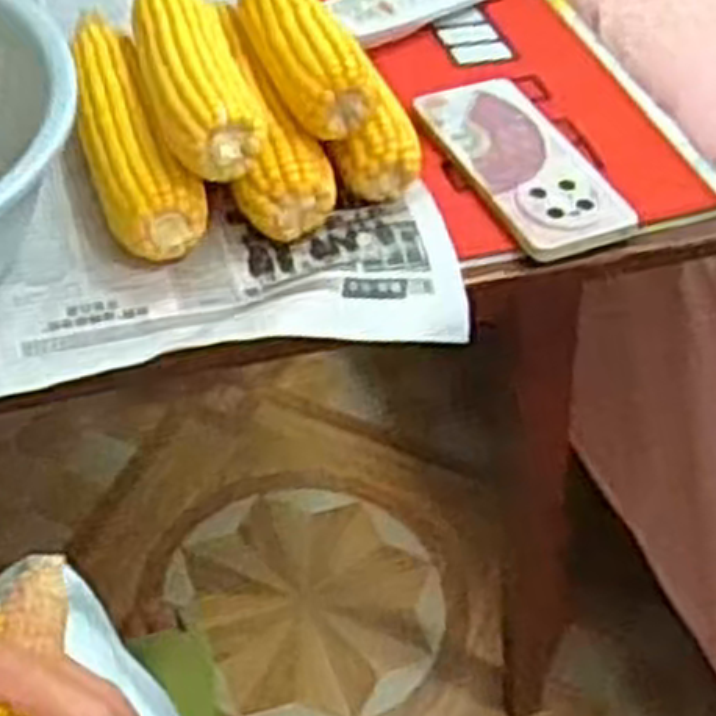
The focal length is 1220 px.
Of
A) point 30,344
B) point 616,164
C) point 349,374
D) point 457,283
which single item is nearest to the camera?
point 30,344

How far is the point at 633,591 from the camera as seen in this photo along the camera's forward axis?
3.941 feet

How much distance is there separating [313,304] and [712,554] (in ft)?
1.691

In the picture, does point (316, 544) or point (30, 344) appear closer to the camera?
point (30, 344)

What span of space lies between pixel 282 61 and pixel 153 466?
2.576 ft

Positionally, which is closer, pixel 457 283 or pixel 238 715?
pixel 457 283

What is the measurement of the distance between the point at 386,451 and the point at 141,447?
288 mm

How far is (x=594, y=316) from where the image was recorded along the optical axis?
1075mm

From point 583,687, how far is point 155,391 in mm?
618

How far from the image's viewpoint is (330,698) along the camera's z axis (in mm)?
1215

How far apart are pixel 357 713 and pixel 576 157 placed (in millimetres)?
665

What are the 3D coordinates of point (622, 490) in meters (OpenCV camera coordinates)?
(0.240, 0.120, 1.107)

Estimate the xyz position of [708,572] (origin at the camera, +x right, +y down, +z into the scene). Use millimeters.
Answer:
(294, 180, 1022)

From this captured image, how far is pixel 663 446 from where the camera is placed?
104.9 centimetres

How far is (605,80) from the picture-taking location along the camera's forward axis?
85.3cm

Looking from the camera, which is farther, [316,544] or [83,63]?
[316,544]

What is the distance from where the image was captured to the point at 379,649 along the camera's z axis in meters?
1.239

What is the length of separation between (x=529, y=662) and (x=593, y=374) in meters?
0.303

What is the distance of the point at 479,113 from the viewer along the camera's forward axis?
79.1 centimetres

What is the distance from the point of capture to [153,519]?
1358 millimetres

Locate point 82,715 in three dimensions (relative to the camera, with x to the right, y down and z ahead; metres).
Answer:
(-0.096, 0.125, 0.423)

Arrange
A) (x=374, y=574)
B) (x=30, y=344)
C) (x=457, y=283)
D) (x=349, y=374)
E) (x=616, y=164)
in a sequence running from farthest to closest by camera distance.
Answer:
(x=349, y=374) > (x=374, y=574) > (x=616, y=164) > (x=457, y=283) > (x=30, y=344)

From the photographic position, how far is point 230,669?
118.9 cm
